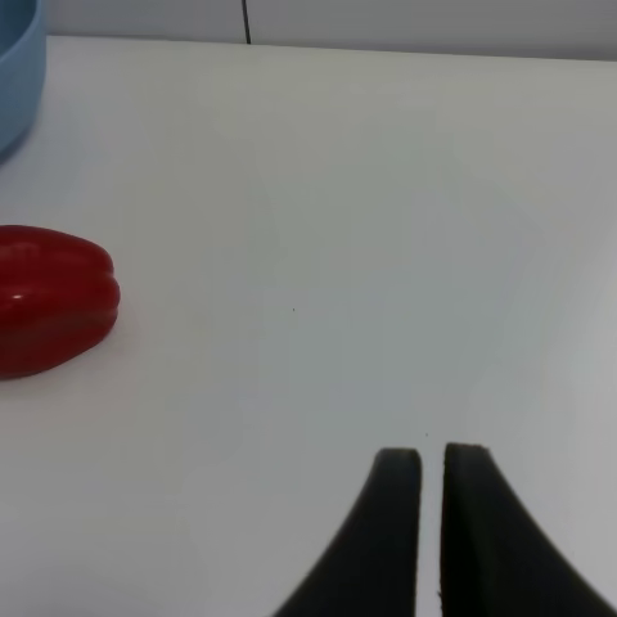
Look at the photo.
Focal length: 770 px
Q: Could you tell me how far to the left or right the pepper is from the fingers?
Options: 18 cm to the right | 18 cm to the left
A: 18 cm to the left
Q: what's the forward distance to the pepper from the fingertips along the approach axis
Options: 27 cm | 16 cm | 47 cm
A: 27 cm
